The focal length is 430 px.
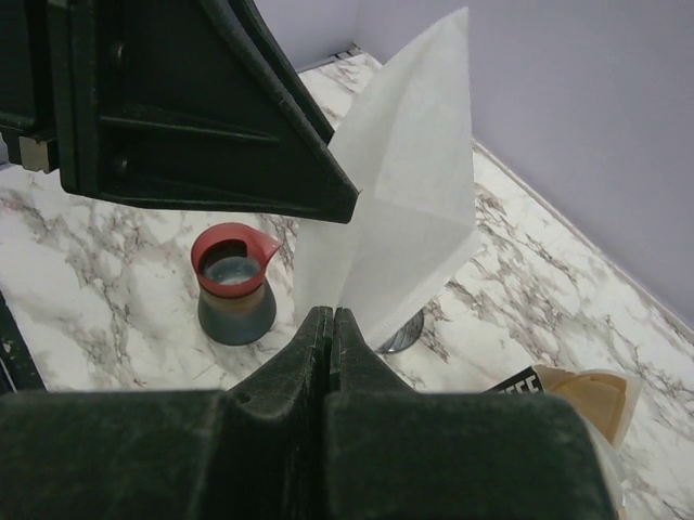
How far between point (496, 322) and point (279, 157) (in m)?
0.495

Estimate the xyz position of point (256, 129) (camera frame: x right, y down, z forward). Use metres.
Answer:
(-0.029, -0.041, 0.130)

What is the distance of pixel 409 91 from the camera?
150 mm

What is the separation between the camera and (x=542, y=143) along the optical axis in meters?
0.671

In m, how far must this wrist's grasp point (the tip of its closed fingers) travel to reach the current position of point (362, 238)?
0.031

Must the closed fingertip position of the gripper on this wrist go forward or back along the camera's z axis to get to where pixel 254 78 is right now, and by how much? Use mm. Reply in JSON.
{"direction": "back", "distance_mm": 29}

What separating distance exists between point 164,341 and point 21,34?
0.427m

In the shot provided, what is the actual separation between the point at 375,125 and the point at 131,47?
7.9cm

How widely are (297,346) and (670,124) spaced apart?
2.030 feet

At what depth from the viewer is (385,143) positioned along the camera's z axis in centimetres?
15.2

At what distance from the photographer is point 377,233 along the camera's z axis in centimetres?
15.9

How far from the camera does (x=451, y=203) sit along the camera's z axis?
16.8cm

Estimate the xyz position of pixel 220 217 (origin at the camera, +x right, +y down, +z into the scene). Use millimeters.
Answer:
(-178, -63, 582)

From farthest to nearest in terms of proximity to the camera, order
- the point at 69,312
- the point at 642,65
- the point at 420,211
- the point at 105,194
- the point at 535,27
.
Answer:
the point at 535,27 → the point at 642,65 → the point at 69,312 → the point at 420,211 → the point at 105,194

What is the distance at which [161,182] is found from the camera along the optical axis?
132 millimetres

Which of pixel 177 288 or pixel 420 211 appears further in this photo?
pixel 177 288

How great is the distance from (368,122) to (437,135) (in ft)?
0.089

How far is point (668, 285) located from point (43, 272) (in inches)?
33.26

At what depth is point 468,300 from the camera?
576mm

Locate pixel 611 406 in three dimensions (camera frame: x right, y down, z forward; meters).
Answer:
(0.206, 0.113, 0.331)

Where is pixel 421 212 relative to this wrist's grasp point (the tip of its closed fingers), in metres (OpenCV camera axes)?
(0.033, -0.039, 0.016)

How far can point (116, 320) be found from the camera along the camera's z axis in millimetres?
483

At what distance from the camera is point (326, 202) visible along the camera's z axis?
0.479 ft

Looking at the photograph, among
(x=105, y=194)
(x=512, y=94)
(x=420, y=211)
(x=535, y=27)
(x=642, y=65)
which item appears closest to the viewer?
(x=105, y=194)

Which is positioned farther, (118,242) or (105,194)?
(118,242)

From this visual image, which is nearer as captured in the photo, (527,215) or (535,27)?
(535,27)

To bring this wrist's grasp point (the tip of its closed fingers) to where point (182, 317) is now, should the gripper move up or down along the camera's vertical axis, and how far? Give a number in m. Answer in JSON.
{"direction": "down", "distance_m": 0.045}
